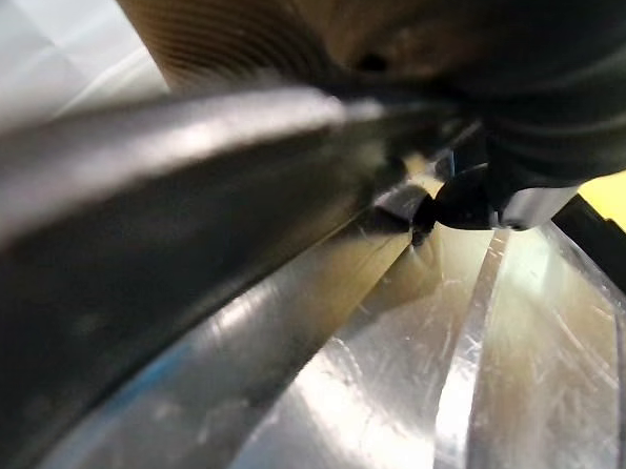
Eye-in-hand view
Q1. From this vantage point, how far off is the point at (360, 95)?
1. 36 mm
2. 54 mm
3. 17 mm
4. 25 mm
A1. 2.

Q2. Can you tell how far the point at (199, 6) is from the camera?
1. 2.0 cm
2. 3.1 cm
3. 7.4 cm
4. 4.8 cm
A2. 3.

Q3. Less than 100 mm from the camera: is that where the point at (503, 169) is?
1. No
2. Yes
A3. 2.

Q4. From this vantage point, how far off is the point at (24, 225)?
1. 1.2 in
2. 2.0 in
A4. 1.

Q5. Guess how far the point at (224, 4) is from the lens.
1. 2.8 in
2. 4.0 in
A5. 1.

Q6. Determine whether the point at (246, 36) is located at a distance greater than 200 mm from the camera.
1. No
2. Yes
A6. 1.

